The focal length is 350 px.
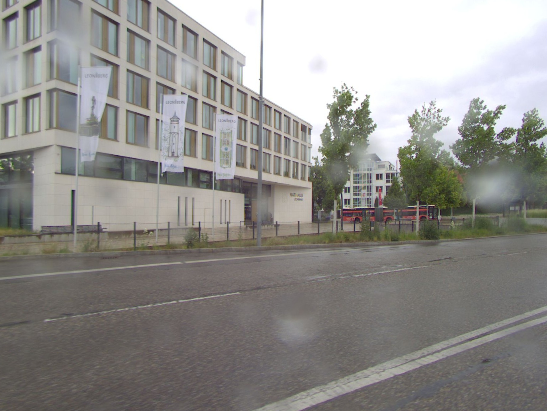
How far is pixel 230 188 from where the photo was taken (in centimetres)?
4406

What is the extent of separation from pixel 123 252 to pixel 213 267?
411 centimetres

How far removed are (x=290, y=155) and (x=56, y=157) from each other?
38207 mm

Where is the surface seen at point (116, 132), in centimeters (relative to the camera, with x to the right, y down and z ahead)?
(-1270, -566, 2771)

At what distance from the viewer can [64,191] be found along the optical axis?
23821mm

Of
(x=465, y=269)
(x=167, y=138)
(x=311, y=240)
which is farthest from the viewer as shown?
(x=167, y=138)

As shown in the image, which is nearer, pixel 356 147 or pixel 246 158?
pixel 356 147

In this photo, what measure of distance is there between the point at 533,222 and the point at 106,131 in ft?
100

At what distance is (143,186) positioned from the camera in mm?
30049

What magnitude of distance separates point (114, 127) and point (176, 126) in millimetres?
12030

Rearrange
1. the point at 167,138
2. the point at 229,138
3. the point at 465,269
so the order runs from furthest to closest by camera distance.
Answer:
the point at 229,138
the point at 167,138
the point at 465,269

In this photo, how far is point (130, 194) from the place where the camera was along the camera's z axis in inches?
1137

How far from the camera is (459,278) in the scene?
7.49m

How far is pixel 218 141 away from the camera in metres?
22.6

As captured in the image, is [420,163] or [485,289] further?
[420,163]

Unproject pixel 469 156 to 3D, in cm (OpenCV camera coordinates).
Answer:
(1103, -265, 2054)

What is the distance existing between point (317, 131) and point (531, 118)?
53.8 feet

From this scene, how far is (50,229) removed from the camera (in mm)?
19599

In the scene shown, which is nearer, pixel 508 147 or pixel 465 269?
pixel 465 269

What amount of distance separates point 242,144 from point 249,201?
10282 millimetres

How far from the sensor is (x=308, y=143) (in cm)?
6406

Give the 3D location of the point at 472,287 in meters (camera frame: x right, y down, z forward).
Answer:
(3.68, 1.46, 6.73)

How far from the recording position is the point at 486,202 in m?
73.6
